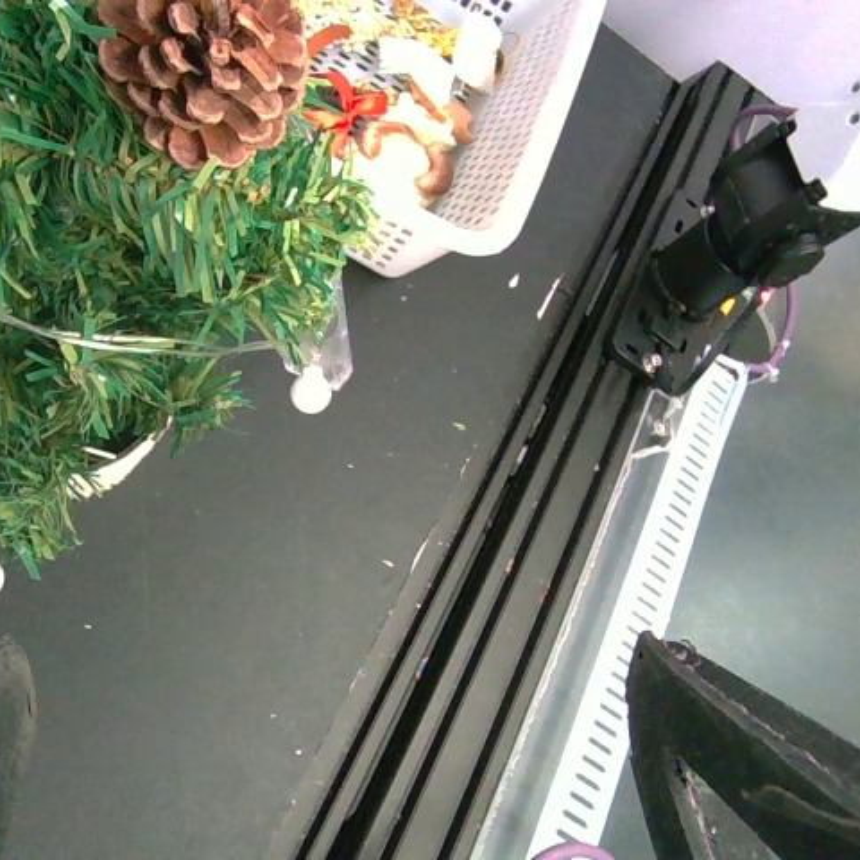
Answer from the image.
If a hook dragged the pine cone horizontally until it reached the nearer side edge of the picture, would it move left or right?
left
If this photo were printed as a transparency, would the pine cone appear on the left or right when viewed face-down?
right
